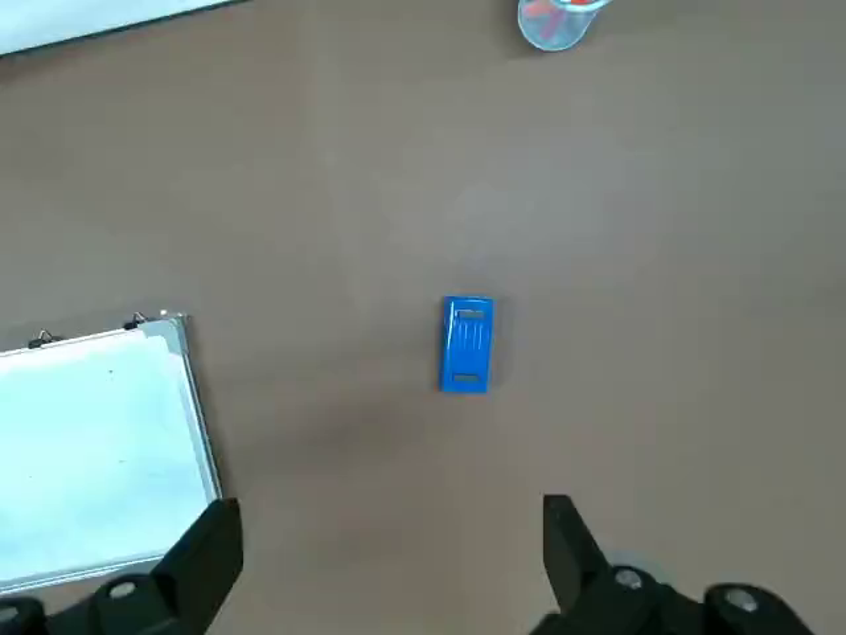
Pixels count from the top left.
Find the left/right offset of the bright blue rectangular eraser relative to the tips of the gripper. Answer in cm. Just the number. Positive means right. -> 5.5
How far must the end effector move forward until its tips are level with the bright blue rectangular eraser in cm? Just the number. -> 41.1
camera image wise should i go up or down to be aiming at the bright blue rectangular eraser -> up
